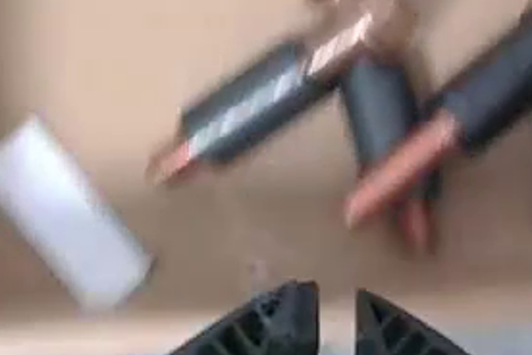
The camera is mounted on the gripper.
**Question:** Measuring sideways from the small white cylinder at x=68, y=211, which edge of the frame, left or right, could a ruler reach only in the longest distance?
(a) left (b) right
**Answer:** b

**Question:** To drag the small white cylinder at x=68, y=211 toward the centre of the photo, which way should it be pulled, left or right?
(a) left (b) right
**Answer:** b

